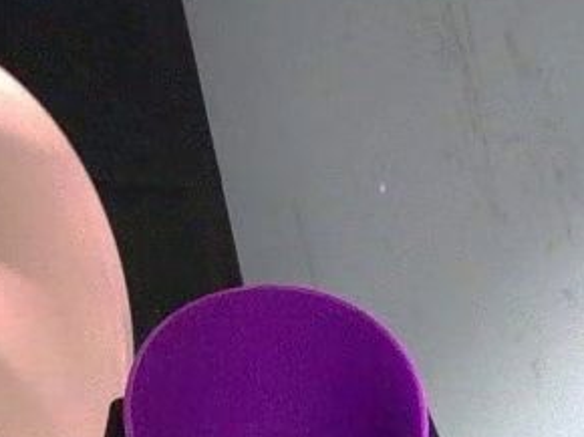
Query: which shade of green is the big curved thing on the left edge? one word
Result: Pink
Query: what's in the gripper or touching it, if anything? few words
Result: A purple, cup-like object
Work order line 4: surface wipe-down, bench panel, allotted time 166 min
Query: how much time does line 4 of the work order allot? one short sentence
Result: Line 4 allots 166 min.
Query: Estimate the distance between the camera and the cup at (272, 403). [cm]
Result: The cup at (272, 403) sits about 17.3 centimeters away.
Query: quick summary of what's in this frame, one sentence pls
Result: A purple round cup-like object is at the bottom, with a pale pink curved object at the left and a black area beside a scuffed grey surface.
